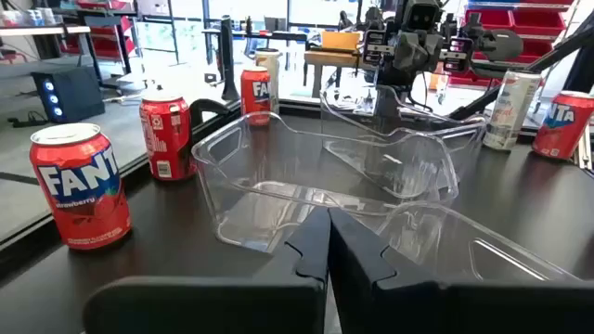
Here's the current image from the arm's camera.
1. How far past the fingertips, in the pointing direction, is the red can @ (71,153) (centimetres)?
Approximately 15.8 cm.
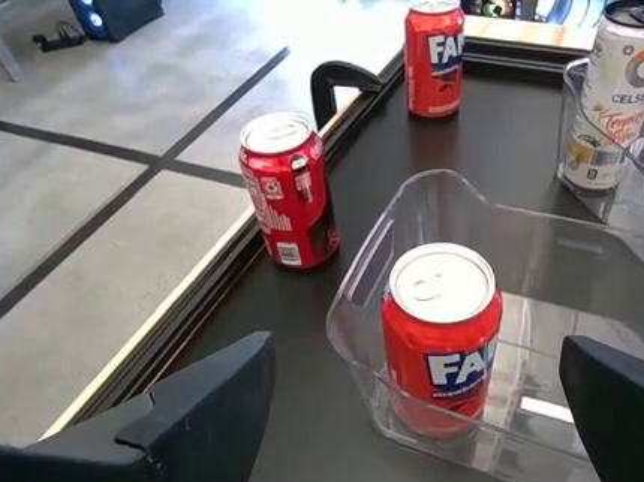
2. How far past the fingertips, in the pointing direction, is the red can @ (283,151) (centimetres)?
Approximately 26.4 cm.
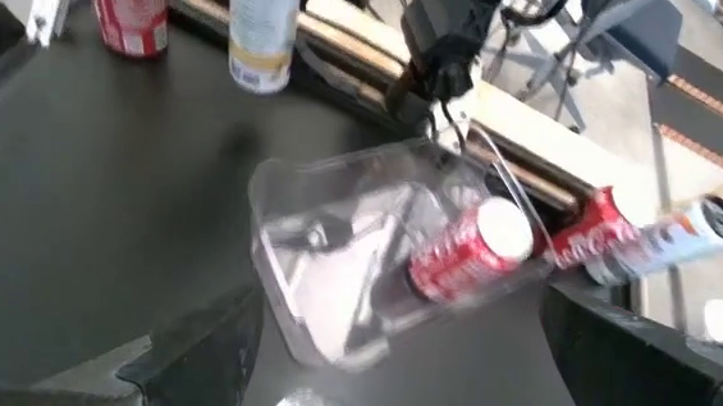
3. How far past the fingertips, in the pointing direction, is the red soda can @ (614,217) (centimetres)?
Approximately 30.7 cm.
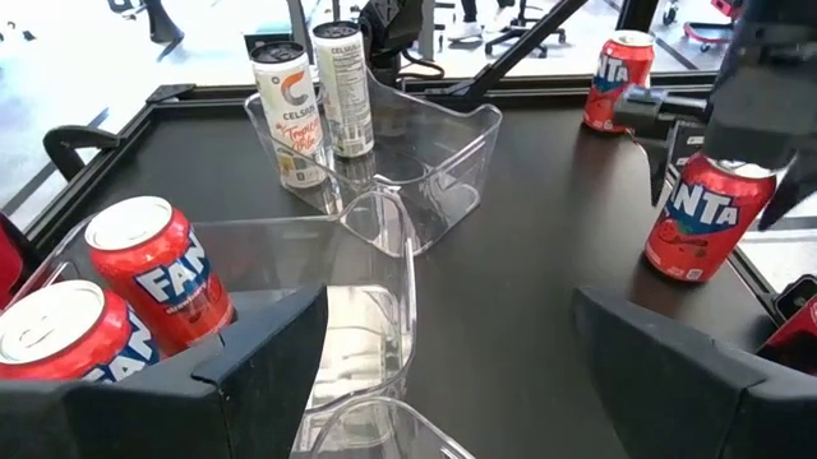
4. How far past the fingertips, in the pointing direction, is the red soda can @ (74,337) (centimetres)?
Approximately 8.6 cm.
